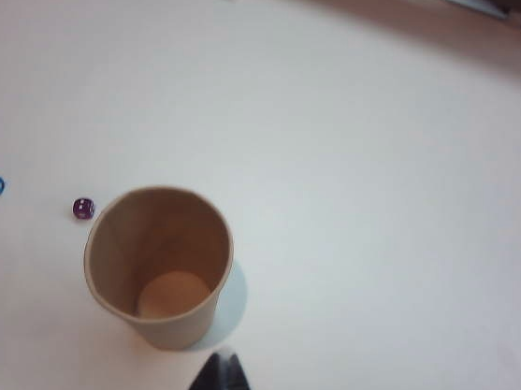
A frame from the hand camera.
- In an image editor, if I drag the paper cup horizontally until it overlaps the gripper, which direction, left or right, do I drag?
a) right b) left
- a
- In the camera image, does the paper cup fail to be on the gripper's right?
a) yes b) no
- a
